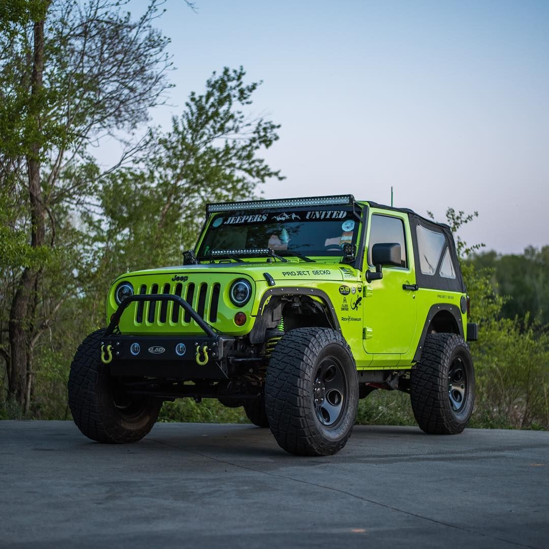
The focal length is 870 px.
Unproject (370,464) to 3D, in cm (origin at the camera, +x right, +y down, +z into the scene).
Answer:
(73, 145, 666)

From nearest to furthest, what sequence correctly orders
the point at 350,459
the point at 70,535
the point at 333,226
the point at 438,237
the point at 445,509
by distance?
the point at 70,535 → the point at 445,509 → the point at 350,459 → the point at 333,226 → the point at 438,237

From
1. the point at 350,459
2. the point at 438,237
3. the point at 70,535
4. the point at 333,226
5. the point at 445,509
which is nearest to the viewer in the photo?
the point at 70,535

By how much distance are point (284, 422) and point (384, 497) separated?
1684 millimetres

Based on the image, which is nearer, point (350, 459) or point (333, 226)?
point (350, 459)

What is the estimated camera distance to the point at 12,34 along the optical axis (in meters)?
14.0

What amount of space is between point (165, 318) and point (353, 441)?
2.46 m

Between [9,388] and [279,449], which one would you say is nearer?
[279,449]

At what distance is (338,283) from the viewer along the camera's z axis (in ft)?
25.6

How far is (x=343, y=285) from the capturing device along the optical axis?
7883 mm

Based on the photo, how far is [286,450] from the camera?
22.8ft

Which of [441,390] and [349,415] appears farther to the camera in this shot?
[441,390]

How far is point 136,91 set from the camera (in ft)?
60.9

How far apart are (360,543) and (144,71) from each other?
15885 millimetres

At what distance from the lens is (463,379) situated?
990 centimetres

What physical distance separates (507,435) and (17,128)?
30.4ft

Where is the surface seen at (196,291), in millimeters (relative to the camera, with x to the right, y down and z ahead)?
(-634, 134, 7105)

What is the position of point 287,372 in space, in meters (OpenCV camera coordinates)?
(0.10, 0.75, 6.71)

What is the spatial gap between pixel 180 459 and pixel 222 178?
585 inches

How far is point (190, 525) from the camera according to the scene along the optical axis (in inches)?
169

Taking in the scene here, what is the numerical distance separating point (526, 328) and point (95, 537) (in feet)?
68.1

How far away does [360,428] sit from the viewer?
10.4m

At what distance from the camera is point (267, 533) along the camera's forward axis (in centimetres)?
415
